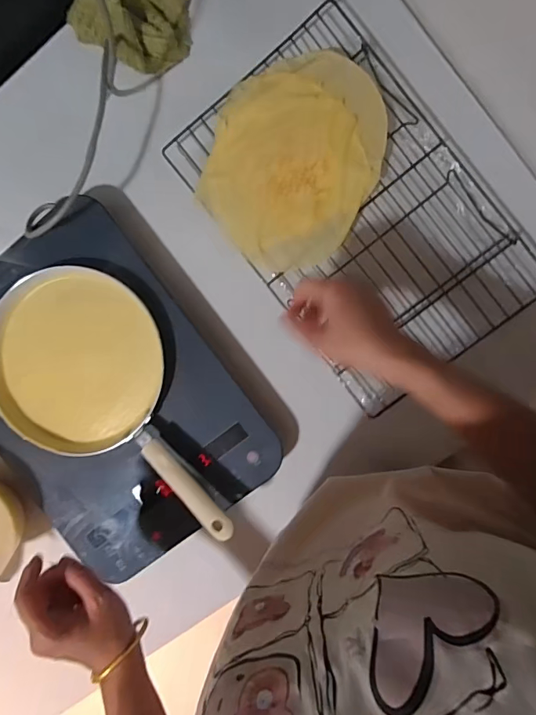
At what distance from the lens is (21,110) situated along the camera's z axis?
1.911 feet

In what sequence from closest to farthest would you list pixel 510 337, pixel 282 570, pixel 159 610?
pixel 282 570 → pixel 159 610 → pixel 510 337

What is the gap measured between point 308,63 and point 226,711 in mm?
579

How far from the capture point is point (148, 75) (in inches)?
20.38

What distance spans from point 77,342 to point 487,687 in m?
0.51

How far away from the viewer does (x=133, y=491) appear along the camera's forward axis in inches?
20.63

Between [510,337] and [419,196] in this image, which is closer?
[419,196]

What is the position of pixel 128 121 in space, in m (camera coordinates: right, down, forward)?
(-0.174, -0.294, 0.544)

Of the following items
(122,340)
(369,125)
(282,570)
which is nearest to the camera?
(282,570)

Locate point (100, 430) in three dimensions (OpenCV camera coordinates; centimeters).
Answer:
(-20.4, 8.9, 53.1)

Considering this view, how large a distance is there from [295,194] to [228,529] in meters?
0.38

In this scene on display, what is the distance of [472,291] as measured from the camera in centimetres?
49.3

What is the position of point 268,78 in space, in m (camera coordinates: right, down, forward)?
(0.000, -0.312, 0.487)

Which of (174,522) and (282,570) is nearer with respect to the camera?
(282,570)

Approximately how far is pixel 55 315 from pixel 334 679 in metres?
0.47

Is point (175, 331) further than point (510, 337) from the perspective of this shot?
No

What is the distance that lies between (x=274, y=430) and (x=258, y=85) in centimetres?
39.4

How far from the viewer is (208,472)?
0.52 m

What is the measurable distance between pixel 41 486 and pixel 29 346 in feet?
0.58

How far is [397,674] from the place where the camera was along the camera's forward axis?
7.90 inches

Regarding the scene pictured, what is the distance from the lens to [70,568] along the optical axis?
0.41 m

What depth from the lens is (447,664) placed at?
193 millimetres

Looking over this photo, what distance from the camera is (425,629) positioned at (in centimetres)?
20.8
